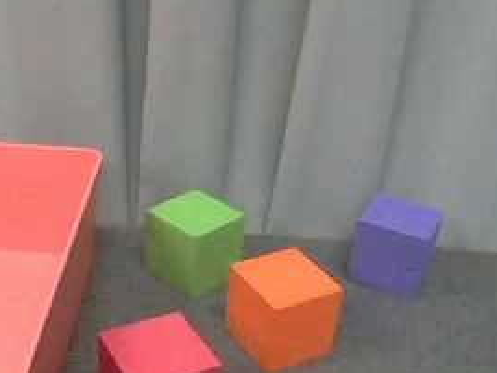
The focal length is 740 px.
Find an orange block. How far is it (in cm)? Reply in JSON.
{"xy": [283, 300], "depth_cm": 52.0}
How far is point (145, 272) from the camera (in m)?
0.650
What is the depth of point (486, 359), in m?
0.576
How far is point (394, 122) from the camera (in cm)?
66.1
